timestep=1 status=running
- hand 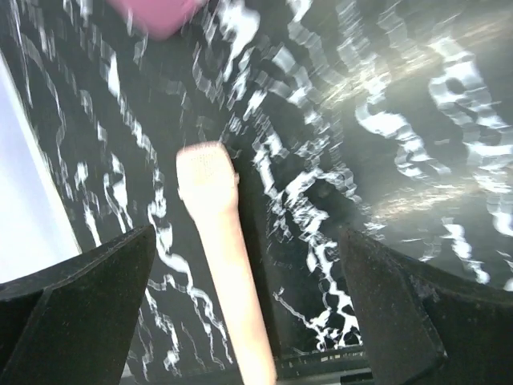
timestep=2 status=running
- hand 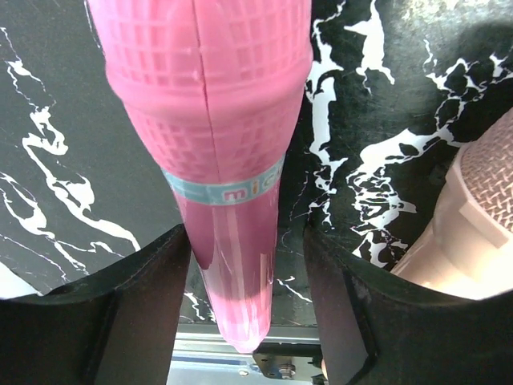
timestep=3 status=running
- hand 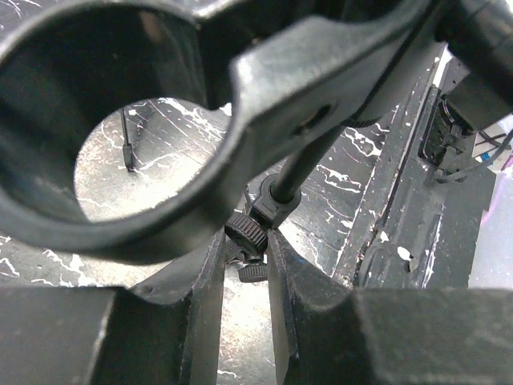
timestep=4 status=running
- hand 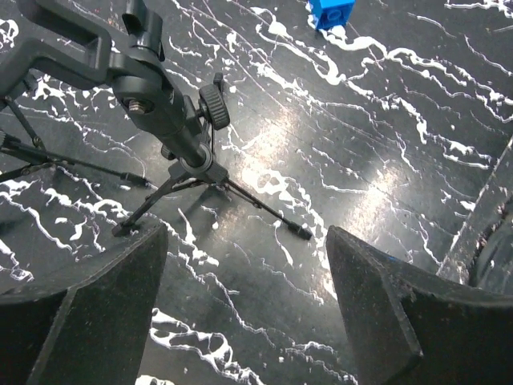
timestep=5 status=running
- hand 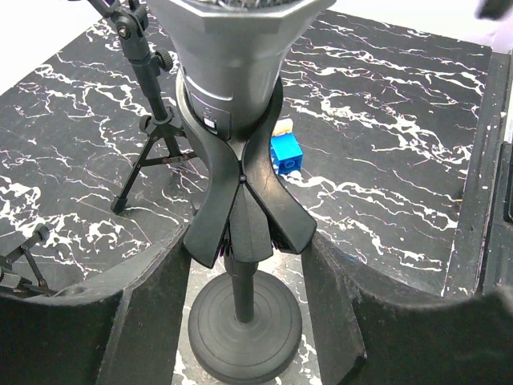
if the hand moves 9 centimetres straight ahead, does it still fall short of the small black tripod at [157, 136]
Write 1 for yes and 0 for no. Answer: 1
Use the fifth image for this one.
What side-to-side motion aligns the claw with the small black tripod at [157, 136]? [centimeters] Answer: Around 11 centimetres left.
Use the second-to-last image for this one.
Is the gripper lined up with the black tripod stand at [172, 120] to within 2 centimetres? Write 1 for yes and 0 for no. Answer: 0
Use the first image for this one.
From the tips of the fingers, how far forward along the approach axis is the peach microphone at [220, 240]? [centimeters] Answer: Looks like 5 centimetres.
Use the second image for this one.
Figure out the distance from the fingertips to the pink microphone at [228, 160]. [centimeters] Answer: I'd put it at 8 centimetres.
